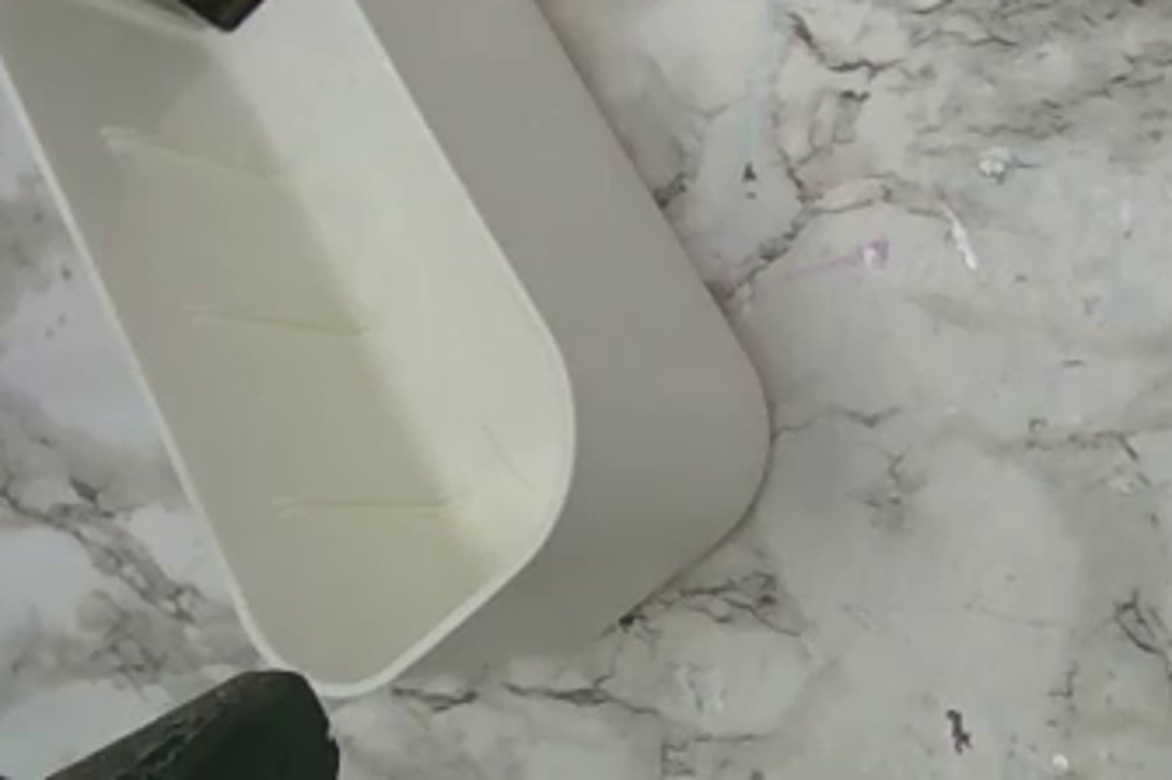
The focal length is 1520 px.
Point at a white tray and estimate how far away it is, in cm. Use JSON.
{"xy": [446, 369], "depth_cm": 39.9}
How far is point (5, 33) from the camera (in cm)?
37.0
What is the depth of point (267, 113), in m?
0.43
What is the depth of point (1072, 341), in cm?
31.5
